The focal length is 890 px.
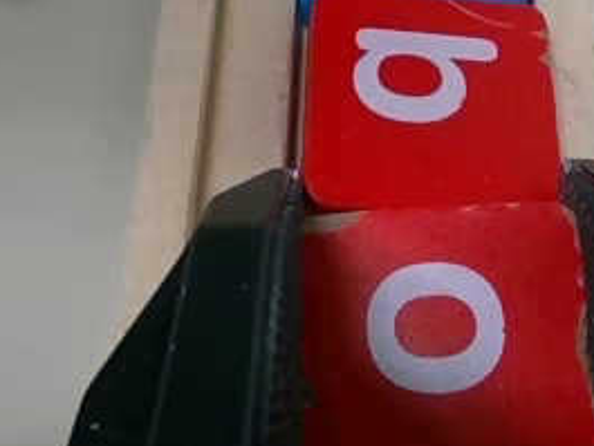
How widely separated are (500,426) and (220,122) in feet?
0.171

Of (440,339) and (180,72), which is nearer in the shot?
(440,339)

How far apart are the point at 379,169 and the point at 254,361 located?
0.136ft

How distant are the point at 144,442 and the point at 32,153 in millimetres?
66

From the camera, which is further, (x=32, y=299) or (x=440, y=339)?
(x=32, y=299)

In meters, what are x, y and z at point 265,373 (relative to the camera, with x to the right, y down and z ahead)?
(-0.002, 0.011, 0.067)

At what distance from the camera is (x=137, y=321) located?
0.242ft

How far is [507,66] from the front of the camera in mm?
108

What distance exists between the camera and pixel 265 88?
115 mm

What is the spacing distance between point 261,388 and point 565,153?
6.1cm

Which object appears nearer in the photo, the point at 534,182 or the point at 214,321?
the point at 214,321

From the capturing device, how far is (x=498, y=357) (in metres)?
0.088

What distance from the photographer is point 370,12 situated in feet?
0.366

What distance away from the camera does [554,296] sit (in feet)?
0.293

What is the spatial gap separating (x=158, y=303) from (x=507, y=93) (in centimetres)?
5.3

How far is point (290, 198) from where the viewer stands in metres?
0.093

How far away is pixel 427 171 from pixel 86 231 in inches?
1.74

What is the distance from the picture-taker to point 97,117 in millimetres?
121

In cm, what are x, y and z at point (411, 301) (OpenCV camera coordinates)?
(1.2, 0.8, 9.0)

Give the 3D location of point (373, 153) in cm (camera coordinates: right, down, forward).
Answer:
(0.9, -0.8, 10.4)

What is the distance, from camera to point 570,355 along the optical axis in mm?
87
